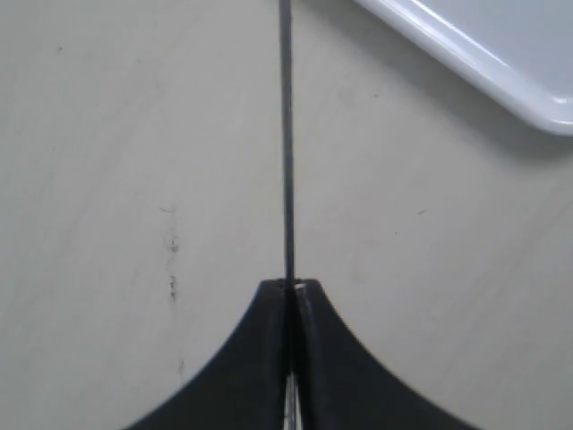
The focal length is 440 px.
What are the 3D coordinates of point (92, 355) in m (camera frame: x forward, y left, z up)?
(0.285, 0.123, -0.103)

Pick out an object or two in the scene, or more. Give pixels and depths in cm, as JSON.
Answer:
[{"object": "table", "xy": [172, 260], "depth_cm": 26.5}, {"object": "skewer", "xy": [286, 134], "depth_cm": 24.1}]

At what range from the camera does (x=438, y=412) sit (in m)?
0.062

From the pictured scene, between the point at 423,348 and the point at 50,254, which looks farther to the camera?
the point at 50,254

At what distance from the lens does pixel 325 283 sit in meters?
0.251

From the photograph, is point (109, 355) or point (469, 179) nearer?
point (469, 179)

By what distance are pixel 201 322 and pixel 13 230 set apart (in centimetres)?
13.3

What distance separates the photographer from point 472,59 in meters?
0.215

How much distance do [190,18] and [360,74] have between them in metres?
0.097

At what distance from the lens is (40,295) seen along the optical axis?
0.285 m

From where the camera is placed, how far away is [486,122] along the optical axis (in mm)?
223

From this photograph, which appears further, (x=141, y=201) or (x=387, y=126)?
(x=141, y=201)

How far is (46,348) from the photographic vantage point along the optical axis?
29.0cm

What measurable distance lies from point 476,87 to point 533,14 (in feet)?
0.130

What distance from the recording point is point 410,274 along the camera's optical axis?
0.792 ft

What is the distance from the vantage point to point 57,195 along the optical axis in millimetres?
272

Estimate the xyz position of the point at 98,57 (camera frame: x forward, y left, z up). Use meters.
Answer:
(0.253, 0.107, 0.078)

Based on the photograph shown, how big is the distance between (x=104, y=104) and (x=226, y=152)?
3.04 inches
